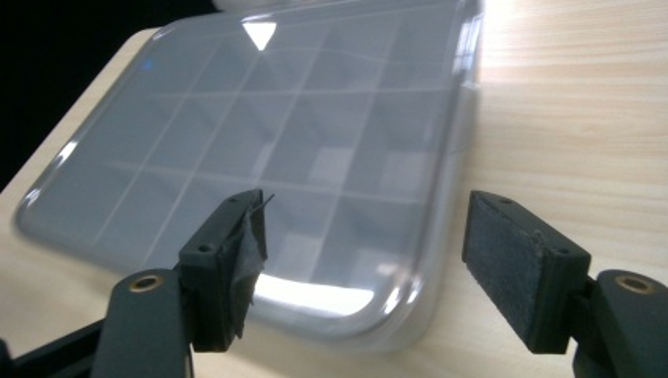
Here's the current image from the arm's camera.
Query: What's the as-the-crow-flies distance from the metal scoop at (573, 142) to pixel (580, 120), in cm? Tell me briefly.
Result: There isn't a metal scoop in this view.
Query: Where in the image do you see the box, and how far from the camera (in cm)?
Result: (276, 148), 23.4 centimeters
